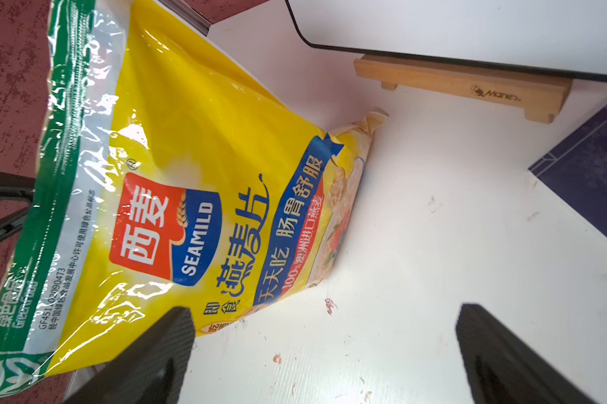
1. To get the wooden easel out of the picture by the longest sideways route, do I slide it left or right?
left
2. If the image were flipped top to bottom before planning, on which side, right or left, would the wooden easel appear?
right
